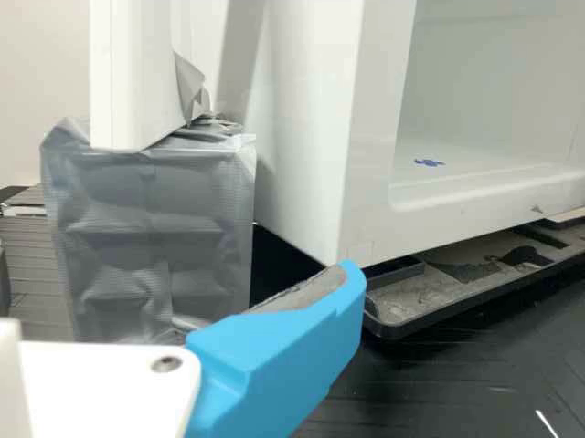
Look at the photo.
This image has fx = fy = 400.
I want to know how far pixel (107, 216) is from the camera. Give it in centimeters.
It's 19 cm away.
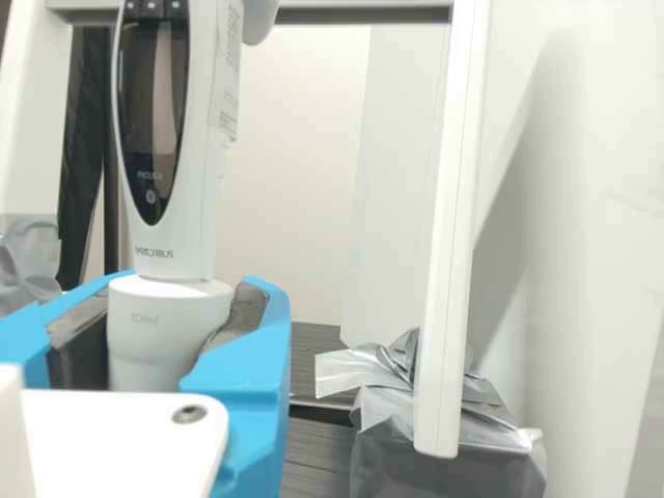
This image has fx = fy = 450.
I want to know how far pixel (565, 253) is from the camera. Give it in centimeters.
It's 26 cm away.
